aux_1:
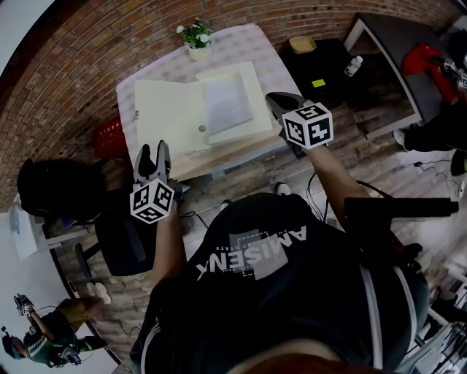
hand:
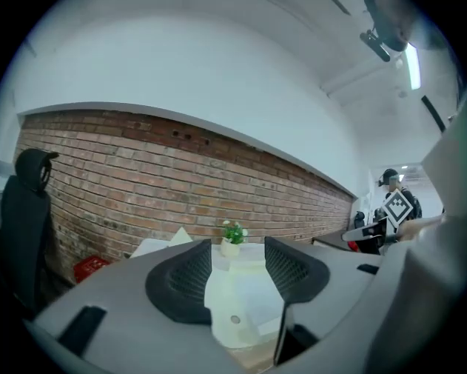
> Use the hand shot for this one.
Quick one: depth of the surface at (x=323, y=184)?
approx. 1.133 metres
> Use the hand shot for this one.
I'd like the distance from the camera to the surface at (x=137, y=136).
approx. 0.497 metres
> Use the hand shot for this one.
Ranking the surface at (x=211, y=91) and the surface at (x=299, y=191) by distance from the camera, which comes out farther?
the surface at (x=299, y=191)
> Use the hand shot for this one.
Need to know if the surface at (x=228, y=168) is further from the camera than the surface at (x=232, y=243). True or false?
true
